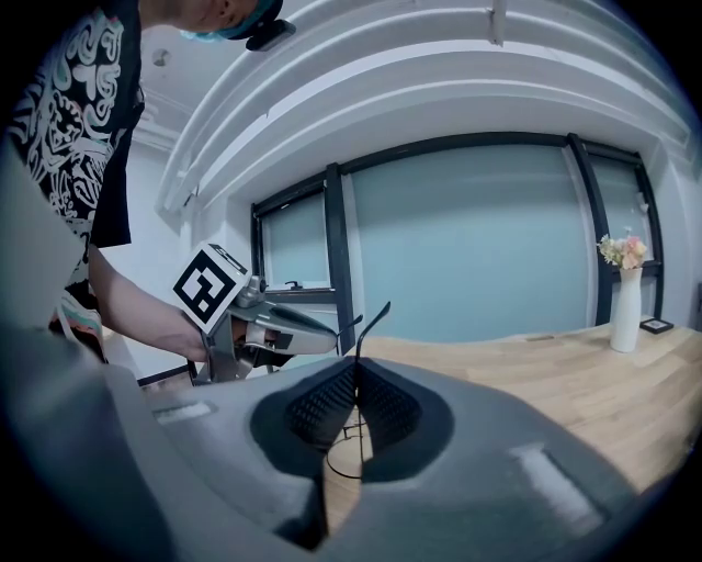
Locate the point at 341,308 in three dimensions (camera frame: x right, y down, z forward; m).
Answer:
(-0.077, 0.197, 1.048)

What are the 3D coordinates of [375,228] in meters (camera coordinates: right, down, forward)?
(0.141, -0.316, 1.029)

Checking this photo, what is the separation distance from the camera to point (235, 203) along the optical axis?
1263 millimetres

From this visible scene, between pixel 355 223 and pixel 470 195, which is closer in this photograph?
pixel 470 195

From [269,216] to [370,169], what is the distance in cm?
103.1

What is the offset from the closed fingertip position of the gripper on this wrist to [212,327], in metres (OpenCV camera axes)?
(-0.125, -0.007, 0.017)

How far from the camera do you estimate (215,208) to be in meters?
1.285

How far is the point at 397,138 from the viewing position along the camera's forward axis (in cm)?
80.1

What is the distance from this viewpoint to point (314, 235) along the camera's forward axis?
4.050ft

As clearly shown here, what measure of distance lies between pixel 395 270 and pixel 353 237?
35.4 centimetres

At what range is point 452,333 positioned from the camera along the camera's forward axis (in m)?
0.871

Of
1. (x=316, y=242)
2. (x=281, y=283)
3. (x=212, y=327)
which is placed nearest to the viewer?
(x=212, y=327)

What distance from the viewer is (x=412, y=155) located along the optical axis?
87.6cm

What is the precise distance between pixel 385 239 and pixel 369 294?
368 millimetres

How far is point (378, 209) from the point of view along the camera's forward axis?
39.87 inches

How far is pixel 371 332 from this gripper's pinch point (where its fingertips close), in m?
1.032

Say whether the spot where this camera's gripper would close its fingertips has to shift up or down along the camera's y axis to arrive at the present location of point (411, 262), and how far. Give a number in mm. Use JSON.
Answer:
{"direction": "up", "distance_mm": 144}

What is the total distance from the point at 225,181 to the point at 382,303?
174.9 cm

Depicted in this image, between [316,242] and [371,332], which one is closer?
[371,332]

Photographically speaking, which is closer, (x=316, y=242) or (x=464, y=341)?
(x=464, y=341)

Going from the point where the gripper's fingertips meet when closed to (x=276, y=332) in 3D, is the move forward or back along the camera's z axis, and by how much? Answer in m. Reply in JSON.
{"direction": "forward", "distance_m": 0.056}

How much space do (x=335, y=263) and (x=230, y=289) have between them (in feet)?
3.018

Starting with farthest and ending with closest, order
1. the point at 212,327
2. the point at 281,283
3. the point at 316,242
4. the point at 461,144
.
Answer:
the point at 281,283
the point at 316,242
the point at 461,144
the point at 212,327

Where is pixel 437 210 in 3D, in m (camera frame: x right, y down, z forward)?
(0.487, -0.398, 0.869)

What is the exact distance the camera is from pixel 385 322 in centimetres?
104.0

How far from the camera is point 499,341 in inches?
18.10

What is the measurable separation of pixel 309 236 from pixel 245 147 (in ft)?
2.804
